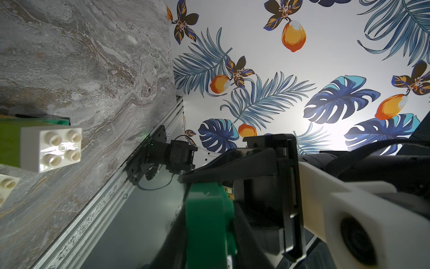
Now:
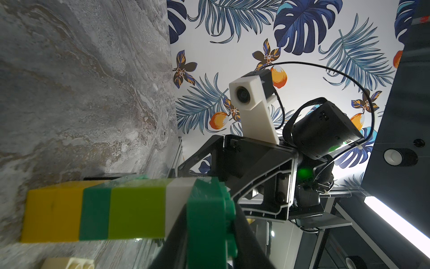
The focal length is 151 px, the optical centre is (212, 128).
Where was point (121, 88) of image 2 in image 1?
[65, 36]
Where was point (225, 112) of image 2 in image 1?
[227, 75]
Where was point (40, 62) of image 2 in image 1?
out of view
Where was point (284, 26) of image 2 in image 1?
out of view
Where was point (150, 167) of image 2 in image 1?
[122, 119]
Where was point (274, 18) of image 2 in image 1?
out of view
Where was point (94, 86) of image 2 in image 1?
[17, 31]
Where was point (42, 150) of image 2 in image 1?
out of view
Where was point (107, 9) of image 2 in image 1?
out of view
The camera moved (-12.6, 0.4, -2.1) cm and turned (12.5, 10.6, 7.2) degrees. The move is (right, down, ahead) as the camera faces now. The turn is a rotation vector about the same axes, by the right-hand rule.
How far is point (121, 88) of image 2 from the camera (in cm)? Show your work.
In image 1: (65, 36)
Lens distortion: small, but non-square pixels can throw off triangulation
Depth by eye ≈ 20.3 cm
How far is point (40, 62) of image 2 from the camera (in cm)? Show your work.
In image 1: out of view, so can't triangulate
Depth by eye ≈ 10.5 cm
